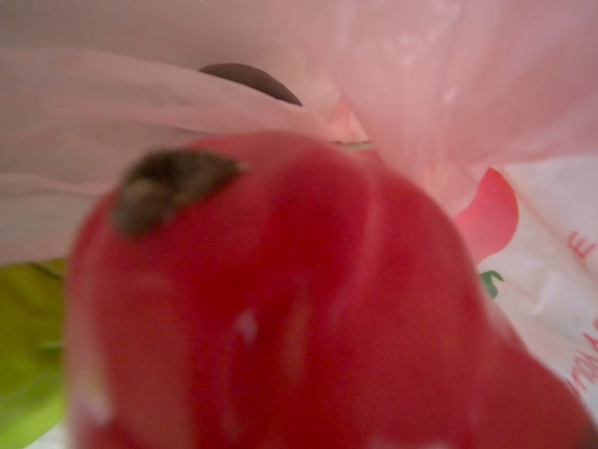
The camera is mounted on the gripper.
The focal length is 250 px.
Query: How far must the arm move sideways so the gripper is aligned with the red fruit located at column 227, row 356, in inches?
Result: 1.5 left
